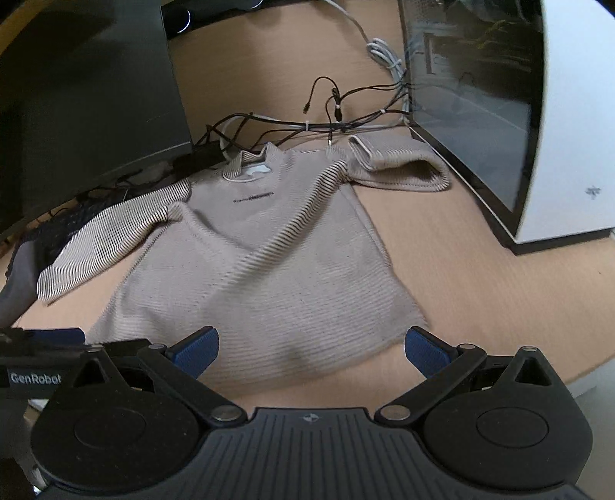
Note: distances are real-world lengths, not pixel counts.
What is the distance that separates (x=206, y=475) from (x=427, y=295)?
0.747 ft

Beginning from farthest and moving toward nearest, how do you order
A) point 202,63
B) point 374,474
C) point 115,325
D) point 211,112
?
point 211,112 > point 202,63 > point 115,325 > point 374,474

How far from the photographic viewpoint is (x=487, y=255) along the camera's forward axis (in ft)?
0.822

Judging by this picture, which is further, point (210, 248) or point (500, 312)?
point (210, 248)

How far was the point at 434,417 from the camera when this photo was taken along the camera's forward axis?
0.170ft

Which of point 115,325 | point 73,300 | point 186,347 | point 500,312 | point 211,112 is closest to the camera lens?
point 186,347

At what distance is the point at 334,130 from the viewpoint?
55.5 cm

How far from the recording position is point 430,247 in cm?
27.2

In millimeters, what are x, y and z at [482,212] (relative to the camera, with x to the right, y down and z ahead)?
(201, -57, 295)

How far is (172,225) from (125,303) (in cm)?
14.5

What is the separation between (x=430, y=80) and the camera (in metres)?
0.344

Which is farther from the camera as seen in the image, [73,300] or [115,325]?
[73,300]

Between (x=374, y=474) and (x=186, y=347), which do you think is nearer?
(x=374, y=474)

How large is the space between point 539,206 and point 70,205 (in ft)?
2.676

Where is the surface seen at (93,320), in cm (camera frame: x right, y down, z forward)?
(-26.6, 7.3, 27.3)

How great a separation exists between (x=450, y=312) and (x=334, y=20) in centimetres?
53.4

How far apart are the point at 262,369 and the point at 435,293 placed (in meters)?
0.155

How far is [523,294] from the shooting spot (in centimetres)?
20.9

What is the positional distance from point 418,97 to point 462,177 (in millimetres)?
190

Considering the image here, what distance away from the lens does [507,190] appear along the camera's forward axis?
0.736ft

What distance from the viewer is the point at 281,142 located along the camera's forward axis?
1.676ft

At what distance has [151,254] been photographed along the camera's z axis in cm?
33.8

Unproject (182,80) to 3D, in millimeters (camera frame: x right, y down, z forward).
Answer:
(-264, -367, 464)
